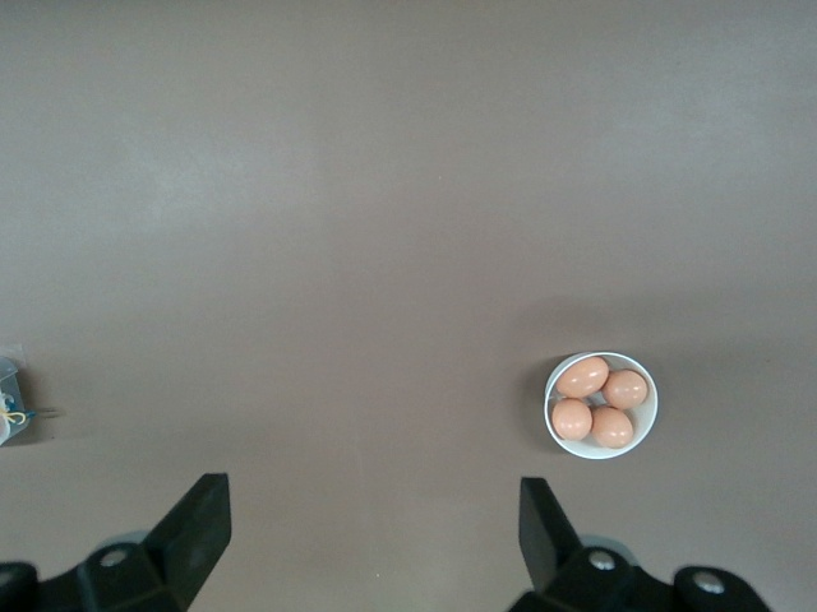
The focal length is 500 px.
I'm about to grab the egg located at (582, 379). How wide is it (centimeters)? Leave out the unit. 3.5
Quick check: how far is the egg located at (582, 379) from the white bowl located at (642, 415) (centimeters)? Leave out the unit. 8.2
The egg located at (582, 379) — how long is it (centimeters)? Leave out the unit. 6.0
Depth estimate for the white bowl located at (642, 415), please. (Unit: centimeters) Leave out the unit. 53.2
